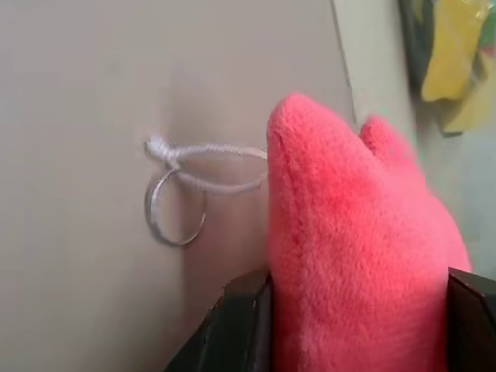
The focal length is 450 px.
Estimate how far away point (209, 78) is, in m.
0.11
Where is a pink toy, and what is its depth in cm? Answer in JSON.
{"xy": [356, 342], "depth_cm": 8.0}
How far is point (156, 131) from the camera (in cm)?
9.6
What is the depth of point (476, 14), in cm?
27.6
